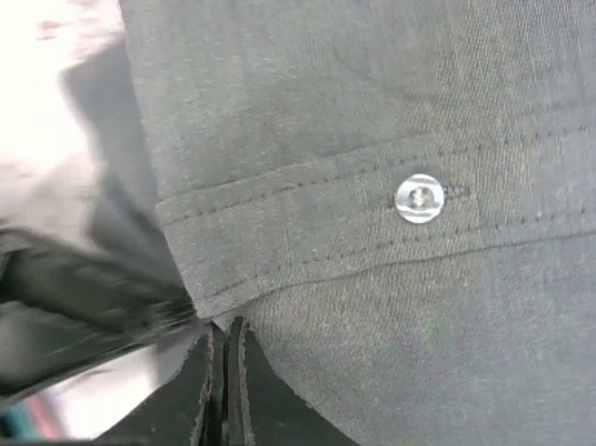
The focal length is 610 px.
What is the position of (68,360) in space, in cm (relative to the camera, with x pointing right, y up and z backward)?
(-8.8, -5.3, -22.2)

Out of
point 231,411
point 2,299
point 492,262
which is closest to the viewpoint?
point 231,411

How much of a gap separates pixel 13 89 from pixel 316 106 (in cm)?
22.7

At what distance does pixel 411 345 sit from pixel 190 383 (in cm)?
5.3

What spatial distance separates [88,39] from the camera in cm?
27.0

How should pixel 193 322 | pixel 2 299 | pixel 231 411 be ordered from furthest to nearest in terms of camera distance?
pixel 193 322 > pixel 2 299 > pixel 231 411

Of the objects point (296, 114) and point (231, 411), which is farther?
point (296, 114)

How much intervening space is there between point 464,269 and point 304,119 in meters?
0.046

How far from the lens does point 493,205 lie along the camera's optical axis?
0.408 ft

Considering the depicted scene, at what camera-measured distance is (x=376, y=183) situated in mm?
127

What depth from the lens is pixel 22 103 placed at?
297 mm

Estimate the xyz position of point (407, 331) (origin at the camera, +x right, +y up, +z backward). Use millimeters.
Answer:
(23, -23, -130)

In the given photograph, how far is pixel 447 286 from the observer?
0.127m

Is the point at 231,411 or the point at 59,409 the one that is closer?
the point at 231,411

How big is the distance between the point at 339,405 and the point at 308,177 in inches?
2.19

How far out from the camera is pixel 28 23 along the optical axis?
0.286m

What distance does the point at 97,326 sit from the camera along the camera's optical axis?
0.738 feet

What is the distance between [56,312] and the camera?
221 mm

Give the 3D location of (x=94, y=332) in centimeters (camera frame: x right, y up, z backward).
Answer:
(-7.9, -4.3, -22.5)

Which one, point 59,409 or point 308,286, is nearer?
point 308,286

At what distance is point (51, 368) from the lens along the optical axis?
0.220 meters

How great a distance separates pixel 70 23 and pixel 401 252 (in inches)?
8.56
